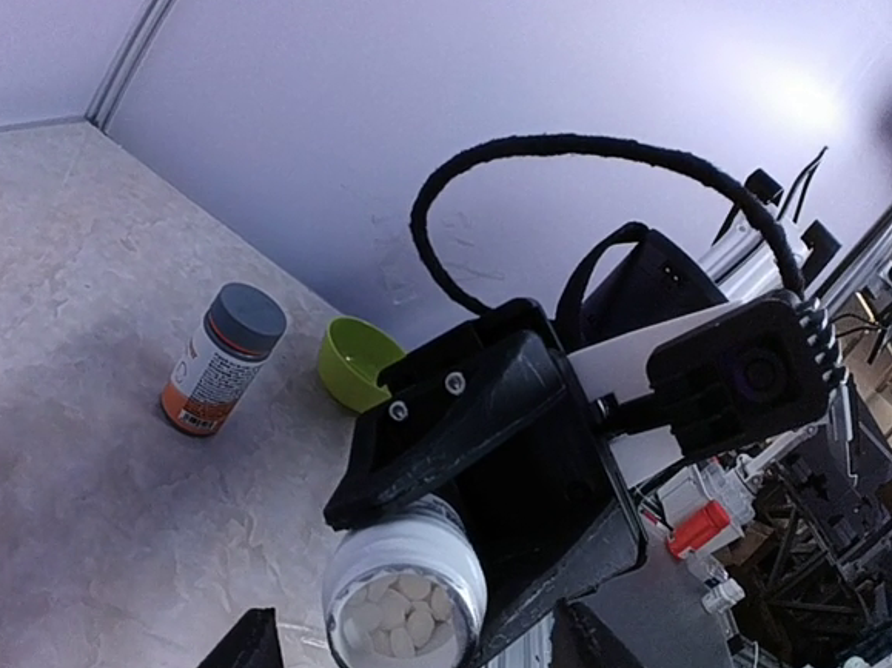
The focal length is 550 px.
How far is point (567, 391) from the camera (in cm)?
15.3
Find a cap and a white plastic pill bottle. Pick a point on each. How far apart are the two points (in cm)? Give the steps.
Cap: at (248, 319), depth: about 33.6 cm
White plastic pill bottle: at (402, 584), depth: about 8.4 cm
Gap in the image plane: about 12.0 cm
Depth gap = 33.6 - 8.4 = 25.2 cm
Distance = sqrt(gap in the image plane^2 + depth gap^2) = sqrt(12.0^2 + 25.2^2) = 27.9 cm
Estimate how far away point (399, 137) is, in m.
0.662
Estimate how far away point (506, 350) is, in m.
0.146
